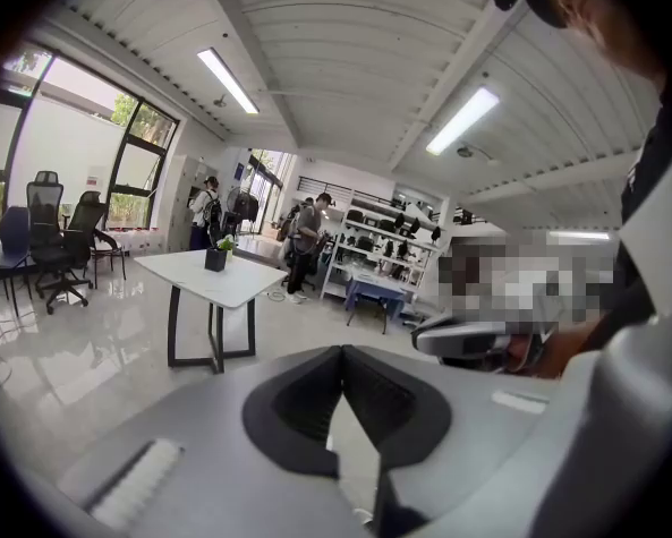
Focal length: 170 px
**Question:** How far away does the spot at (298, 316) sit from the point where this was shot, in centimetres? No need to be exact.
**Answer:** ~216 cm

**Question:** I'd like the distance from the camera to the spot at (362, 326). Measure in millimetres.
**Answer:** ~2390 mm

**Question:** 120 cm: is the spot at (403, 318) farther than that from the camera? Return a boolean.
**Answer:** true

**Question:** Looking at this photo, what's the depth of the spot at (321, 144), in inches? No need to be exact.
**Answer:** ~119 in

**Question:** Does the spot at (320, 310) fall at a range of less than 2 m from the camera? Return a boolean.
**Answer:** false

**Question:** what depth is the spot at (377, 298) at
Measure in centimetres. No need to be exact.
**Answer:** ~263 cm

